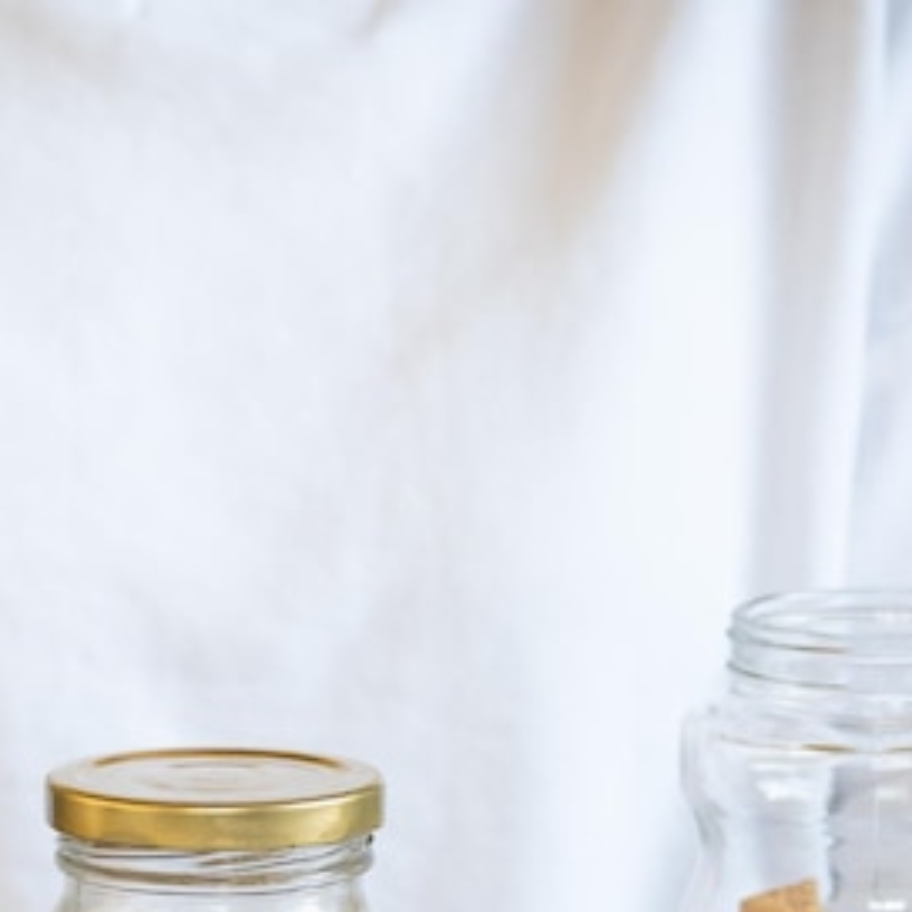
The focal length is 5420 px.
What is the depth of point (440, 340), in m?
1.341
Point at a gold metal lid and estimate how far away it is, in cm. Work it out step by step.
Location: (216, 799)
Edges: (48, 799), (380, 799)
Span in the image = 380 − 48 = 332 px
Actual span ≈ 6.5 cm
Distance from the camera = focal length × actual span / span in the image = 5420 × 6.5 / 332 = 106.1 cm
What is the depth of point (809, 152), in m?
1.343
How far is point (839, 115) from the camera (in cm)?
133.1
